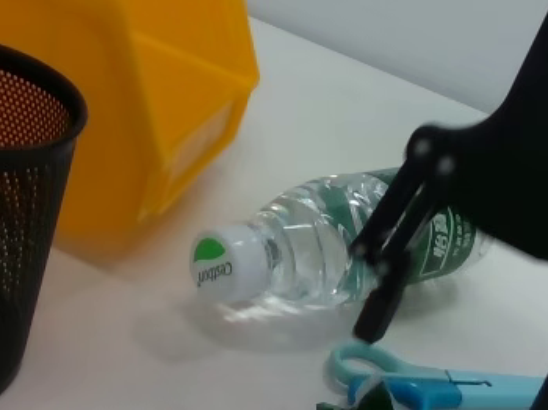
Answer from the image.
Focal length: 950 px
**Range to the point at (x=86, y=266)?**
41.7 cm

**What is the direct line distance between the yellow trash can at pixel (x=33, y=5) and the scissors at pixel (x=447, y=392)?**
23.2 cm

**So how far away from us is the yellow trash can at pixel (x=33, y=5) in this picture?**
38.0 cm

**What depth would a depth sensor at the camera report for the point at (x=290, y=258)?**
40.5 cm

